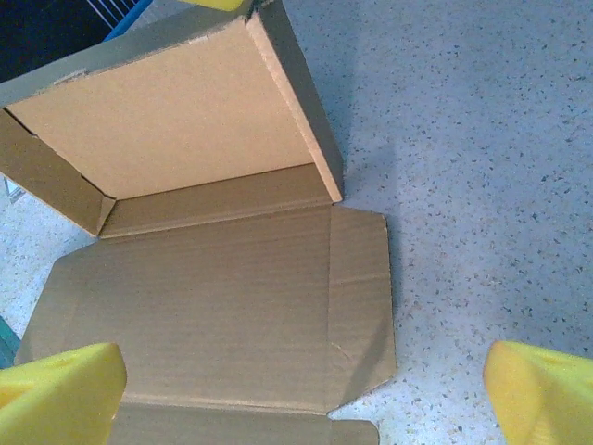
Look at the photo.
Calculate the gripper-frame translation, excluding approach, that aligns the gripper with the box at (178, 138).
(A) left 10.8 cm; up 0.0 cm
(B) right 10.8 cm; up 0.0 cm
(A)

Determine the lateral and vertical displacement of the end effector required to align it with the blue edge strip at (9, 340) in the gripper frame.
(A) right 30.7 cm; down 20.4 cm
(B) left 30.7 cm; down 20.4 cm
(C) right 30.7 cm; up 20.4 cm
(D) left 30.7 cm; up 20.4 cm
(B)

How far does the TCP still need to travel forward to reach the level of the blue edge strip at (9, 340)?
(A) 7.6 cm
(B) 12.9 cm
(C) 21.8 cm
(C)

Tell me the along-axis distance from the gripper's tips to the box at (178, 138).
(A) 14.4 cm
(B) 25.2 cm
(B)

